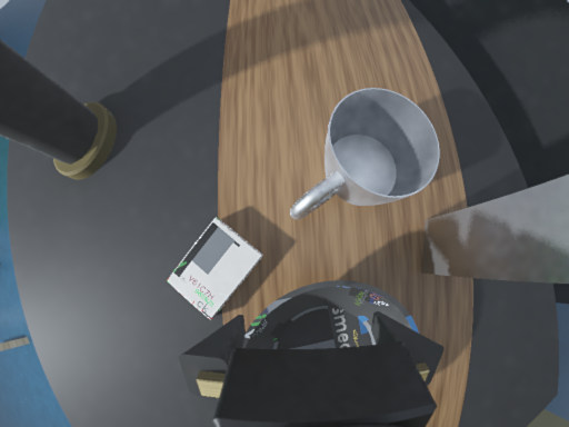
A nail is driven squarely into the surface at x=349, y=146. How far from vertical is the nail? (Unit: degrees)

0

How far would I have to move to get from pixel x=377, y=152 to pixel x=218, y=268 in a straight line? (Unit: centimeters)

17

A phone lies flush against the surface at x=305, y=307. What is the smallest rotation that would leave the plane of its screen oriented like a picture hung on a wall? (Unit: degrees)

39

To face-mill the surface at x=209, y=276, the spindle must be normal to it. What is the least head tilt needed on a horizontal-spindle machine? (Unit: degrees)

90

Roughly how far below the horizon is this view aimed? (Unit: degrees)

81

